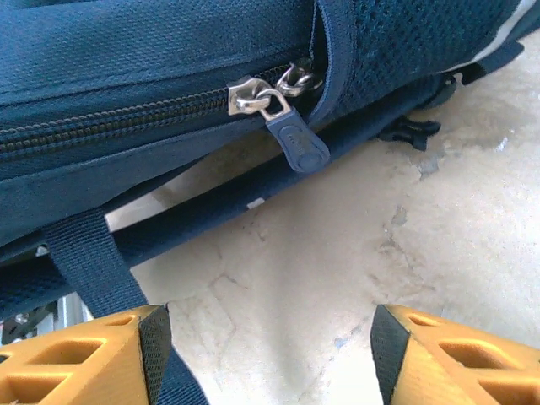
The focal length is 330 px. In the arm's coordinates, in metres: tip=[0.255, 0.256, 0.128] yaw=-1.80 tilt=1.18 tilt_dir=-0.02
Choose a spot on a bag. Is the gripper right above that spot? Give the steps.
Bag: at (122, 90)
Spot straight below the gripper: (369, 385)
Gap right in the picture ~ -0.028 m
Gap up in the picture ~ 0.061 m
Picture right, in the arm's axes = (cos(yaw), sin(yaw)) = (cos(-1.80), sin(-1.80)) = (-0.227, -0.974)
Picture up, in the arm's axes = (-sin(yaw), cos(yaw)) = (0.974, -0.227)
Move = gap right * picture right + gap up * picture up = -0.028 * (-0.227, -0.974) + 0.061 * (0.974, -0.227) = (0.066, 0.013) m
Goal = tip + move = (0.255, 0.256) + (0.066, 0.013) = (0.321, 0.269) m
Distance to move = sqrt(0.066**2 + 0.013**2) = 0.067 m
Lined up (within 0.02 m)? 0.067 >= 0.02, so no
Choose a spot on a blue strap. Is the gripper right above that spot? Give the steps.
Blue strap: at (85, 255)
Spot straight below the gripper: (369, 385)
Gap right in the picture ~ -0.080 m
Gap up in the picture ~ 0.035 m
Picture right, in the arm's axes = (cos(yaw), sin(yaw)) = (cos(-1.80), sin(-1.80)) = (-0.227, -0.974)
Picture up, in the arm's axes = (-sin(yaw), cos(yaw)) = (0.974, -0.227)
Move = gap right * picture right + gap up * picture up = -0.080 * (-0.227, -0.974) + 0.035 * (0.974, -0.227) = (0.052, 0.070) m
Goal = tip + move = (0.255, 0.256) + (0.052, 0.070) = (0.307, 0.326) m
Distance to move = sqrt(0.052**2 + 0.070**2) = 0.087 m
Lined up (within 0.02 m)? 0.087 >= 0.02, so no
